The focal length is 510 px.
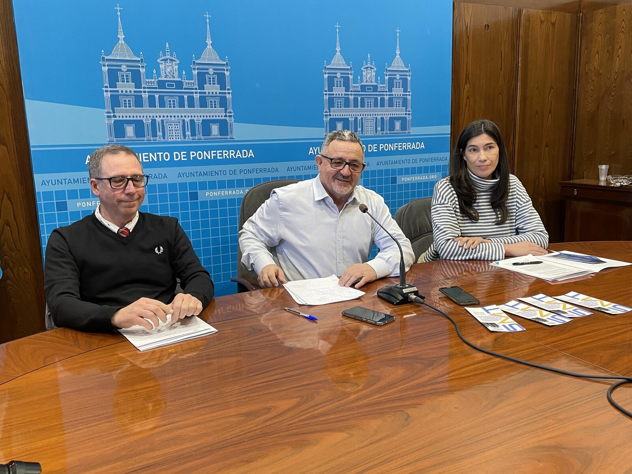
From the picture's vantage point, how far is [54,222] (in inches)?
105

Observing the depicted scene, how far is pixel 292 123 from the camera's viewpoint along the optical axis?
3.27m

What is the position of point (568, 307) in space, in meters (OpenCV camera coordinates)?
(0.76, 0.21, 1.53)

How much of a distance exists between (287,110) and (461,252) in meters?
1.58

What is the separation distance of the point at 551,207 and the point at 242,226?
314 cm

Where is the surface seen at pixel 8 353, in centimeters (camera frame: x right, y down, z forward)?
(-75, 29, 125)

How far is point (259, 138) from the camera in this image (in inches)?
125

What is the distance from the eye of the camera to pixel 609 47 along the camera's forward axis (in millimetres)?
4074

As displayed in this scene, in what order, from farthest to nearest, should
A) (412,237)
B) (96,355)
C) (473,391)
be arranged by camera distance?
(412,237), (96,355), (473,391)

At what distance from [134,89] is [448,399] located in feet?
7.97

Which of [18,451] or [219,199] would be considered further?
[219,199]

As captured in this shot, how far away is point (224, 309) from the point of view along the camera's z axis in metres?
1.58

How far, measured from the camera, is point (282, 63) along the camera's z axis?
10.4 ft

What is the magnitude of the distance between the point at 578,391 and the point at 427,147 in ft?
9.54

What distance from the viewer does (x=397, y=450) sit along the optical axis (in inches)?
33.9

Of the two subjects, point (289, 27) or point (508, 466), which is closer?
point (508, 466)

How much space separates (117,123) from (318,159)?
1.23 metres

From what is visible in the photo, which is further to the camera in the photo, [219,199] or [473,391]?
[219,199]

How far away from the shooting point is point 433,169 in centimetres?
384

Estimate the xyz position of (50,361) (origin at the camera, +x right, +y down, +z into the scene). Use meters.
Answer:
(-0.63, 0.29, 1.21)

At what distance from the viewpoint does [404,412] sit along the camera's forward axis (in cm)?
98

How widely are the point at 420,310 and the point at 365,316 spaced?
0.20m

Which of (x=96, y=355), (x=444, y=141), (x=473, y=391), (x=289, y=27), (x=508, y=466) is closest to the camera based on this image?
(x=508, y=466)
